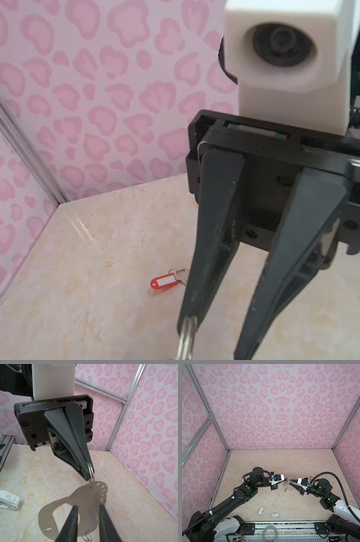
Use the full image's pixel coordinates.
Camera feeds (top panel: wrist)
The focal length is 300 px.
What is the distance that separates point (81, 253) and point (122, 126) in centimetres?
30.1

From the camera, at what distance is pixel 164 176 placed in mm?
818

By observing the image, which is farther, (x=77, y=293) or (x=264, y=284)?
(x=77, y=293)

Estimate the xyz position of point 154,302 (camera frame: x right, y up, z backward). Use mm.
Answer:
(-40, -180, -463)

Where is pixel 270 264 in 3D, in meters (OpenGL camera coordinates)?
(0.036, -0.032, -0.119)

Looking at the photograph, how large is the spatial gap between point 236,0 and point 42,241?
29.00 inches

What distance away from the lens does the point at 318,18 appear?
0.290ft

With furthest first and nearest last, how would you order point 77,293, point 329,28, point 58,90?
point 58,90 → point 77,293 → point 329,28

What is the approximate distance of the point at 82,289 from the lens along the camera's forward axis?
0.54 metres

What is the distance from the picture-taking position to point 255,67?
0.374ft

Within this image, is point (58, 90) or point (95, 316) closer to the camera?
point (95, 316)

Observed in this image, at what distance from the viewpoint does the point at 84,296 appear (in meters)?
0.53

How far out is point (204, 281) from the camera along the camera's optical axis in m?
0.12

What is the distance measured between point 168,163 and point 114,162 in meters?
0.14

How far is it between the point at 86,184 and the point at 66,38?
0.35 meters

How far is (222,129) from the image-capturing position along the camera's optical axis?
160mm

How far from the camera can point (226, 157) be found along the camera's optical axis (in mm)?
147
